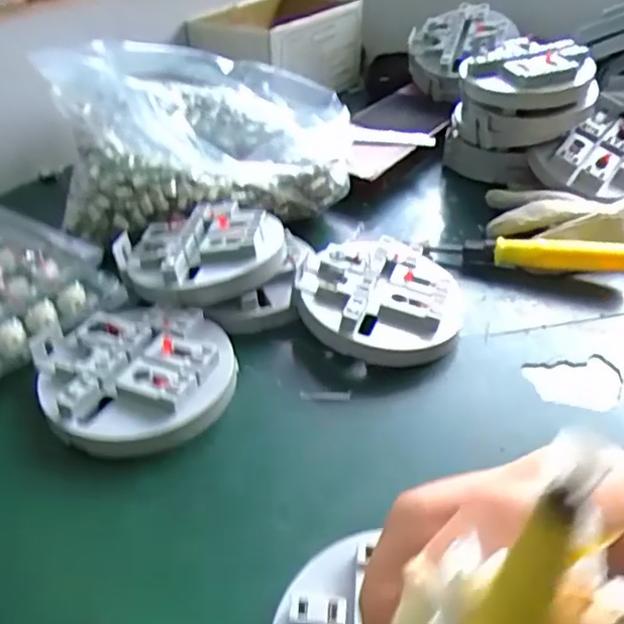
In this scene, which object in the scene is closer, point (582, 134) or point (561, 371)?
point (561, 371)

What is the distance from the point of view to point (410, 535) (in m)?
0.18

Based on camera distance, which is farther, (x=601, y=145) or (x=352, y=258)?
(x=601, y=145)

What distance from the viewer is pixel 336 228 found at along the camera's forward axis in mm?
490

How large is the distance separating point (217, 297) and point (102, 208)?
0.432 feet

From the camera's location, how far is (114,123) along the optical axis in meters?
0.48

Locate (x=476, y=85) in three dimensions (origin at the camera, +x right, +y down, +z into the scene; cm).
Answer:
(13.1, -18.1, 49.3)

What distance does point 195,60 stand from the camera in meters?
0.52

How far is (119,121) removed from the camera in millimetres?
488

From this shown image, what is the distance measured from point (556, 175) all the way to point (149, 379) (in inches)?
14.31

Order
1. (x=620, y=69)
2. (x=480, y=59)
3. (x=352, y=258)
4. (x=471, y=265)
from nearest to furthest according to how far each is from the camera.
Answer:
1. (x=352, y=258)
2. (x=471, y=265)
3. (x=480, y=59)
4. (x=620, y=69)

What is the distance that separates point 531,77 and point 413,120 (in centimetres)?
14.6

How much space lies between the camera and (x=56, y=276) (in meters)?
0.41

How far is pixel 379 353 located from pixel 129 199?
0.22 meters

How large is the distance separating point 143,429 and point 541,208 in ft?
1.08

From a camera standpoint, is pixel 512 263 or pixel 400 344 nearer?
pixel 400 344

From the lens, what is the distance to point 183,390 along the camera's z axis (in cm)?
32.0

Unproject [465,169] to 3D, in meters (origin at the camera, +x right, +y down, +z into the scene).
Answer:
(0.139, -0.129, 0.559)

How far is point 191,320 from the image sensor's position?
35.9cm

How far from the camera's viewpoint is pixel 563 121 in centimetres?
49.2

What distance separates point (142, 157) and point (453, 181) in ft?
0.89

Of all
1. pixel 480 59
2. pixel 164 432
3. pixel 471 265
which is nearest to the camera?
pixel 164 432

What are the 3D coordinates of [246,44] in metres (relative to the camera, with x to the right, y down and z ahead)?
(-0.065, -0.265, 0.613)
